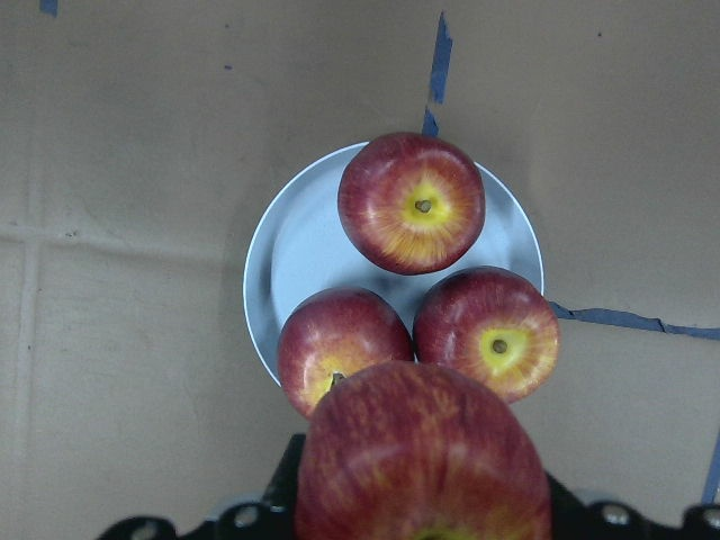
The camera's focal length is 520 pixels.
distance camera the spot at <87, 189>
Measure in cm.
31.9cm
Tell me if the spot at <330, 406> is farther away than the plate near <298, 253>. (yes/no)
no
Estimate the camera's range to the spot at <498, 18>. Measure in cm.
31.7cm
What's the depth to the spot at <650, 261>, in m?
0.344m
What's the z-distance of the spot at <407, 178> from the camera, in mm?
256mm
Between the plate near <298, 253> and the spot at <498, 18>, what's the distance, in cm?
18.9cm
